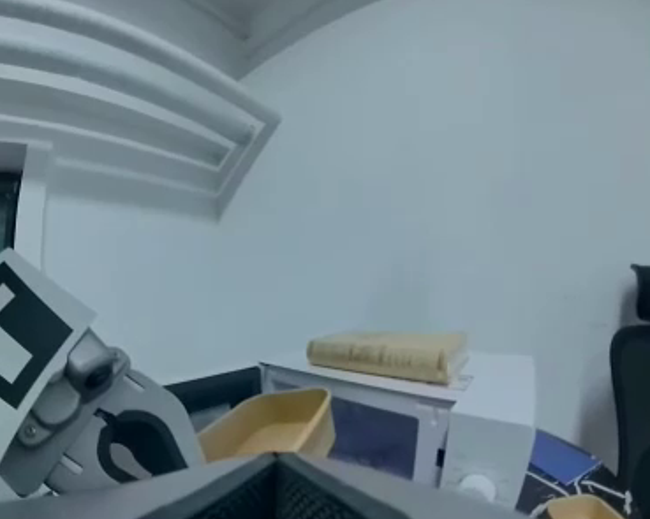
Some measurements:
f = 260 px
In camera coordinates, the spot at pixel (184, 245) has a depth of 1.300 m.
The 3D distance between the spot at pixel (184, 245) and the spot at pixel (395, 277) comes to 1.061 m.
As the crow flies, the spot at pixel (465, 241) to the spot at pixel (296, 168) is 0.781 m.
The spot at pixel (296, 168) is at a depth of 1.232 m.
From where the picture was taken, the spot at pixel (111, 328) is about 0.911 m away.
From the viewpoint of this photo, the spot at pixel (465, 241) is 0.841 m away.
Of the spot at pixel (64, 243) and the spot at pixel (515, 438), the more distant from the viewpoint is the spot at pixel (64, 243).
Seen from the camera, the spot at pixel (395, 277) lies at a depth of 0.944 m.
